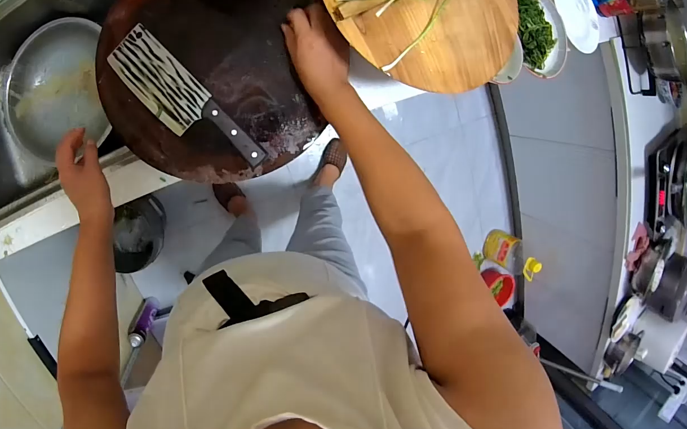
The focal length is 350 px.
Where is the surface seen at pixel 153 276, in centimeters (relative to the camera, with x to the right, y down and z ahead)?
(-76.1, 26.8, 123.9)

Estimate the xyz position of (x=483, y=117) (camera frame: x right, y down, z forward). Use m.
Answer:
(0.662, -0.432, 1.468)

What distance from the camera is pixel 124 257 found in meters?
1.10

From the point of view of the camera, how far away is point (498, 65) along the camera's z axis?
0.42 meters

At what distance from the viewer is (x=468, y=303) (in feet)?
0.92

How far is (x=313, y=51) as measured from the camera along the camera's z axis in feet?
1.33

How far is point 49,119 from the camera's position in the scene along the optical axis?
500mm

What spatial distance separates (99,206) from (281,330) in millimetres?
275

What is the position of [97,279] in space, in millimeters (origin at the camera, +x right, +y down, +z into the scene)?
(-293, 87, 339)

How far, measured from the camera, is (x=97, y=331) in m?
0.31

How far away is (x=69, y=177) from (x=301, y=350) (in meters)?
0.36

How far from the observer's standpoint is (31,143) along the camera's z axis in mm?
512

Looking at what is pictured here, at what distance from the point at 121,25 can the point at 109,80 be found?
87 mm

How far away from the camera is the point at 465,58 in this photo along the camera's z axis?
41.0cm

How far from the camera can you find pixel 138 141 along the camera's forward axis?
433 mm
